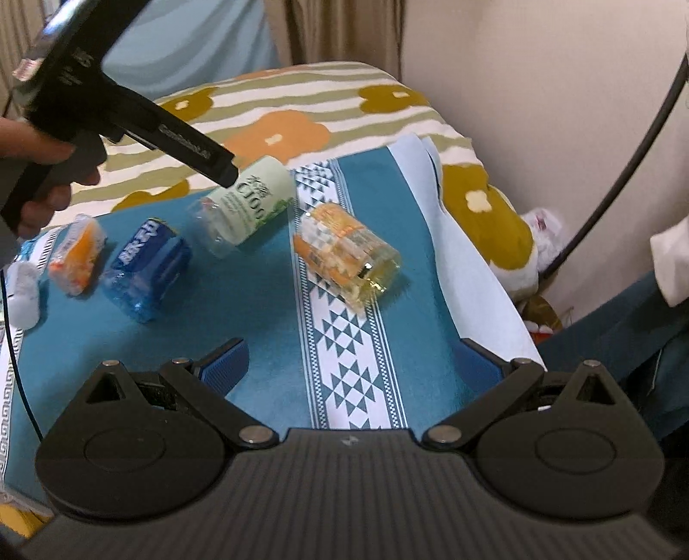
What distance separates pixel column 248, row 81 from pixel column 252, row 18? In centimeters, please. A rough figure will do. approx. 47 centimeters
What is the depth value of pixel column 252, row 18? In centimeters, please. A rough figure will do. approx. 108 centimeters
What's the as-the-crow-flies distance from pixel column 216, row 342 to pixel column 189, row 390? In centimeters, please. A rough figure will do. approx. 21 centimeters
Is pixel column 349, row 342 nearer to the camera than pixel column 406, row 73, or the other way round? pixel column 349, row 342
Looking from the camera, how much further away is pixel column 248, row 81 than pixel column 189, row 390? In centimeters, please. A rough figure will do. approx. 90 centimeters
What depth does the camera see pixel column 216, row 342 at? In centimeters, please. A rough figure will do. approx. 26 centimeters
How far does pixel column 406, row 73 sit from pixel column 349, row 342? In centimeters, please. A rough figure will do. approx. 129 centimeters
How far off is pixel column 362, row 253 from whoever took this picture? In centimeters, please. A rough figure will do. approx. 24 centimeters
